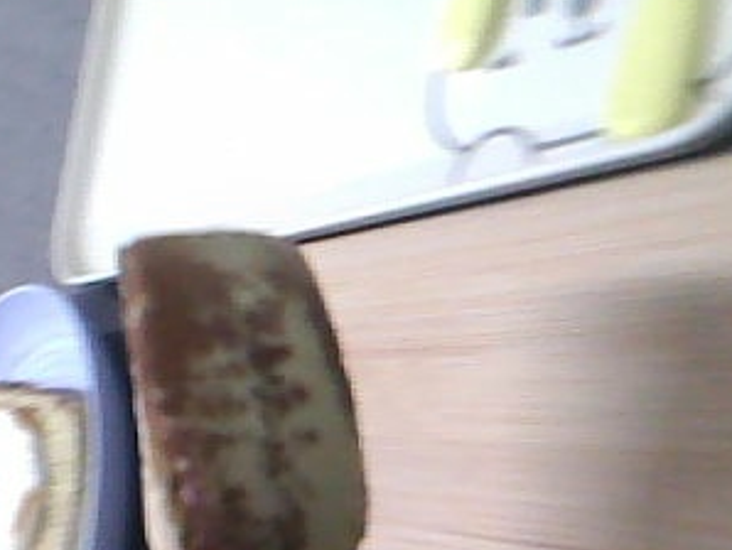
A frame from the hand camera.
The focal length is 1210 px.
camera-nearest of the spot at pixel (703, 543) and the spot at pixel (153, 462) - The spot at pixel (153, 462)
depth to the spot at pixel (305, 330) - 11 cm
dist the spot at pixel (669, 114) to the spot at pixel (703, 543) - 10 cm
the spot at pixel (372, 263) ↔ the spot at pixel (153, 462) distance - 25 cm
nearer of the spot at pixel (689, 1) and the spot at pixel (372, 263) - The spot at pixel (689, 1)
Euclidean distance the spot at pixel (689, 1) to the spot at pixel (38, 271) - 39 cm
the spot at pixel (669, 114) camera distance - 29 cm
